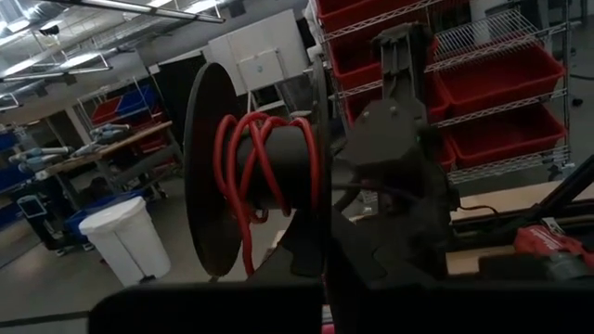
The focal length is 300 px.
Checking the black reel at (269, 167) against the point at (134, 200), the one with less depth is the black reel at (269, 167).
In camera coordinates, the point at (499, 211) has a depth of 60.8 centimeters.
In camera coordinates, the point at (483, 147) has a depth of 182.7 centimeters.
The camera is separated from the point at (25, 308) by 255.9 centimeters.
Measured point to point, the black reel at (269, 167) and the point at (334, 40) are 177.0 centimeters apart.
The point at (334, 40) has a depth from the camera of 170.8 centimeters.
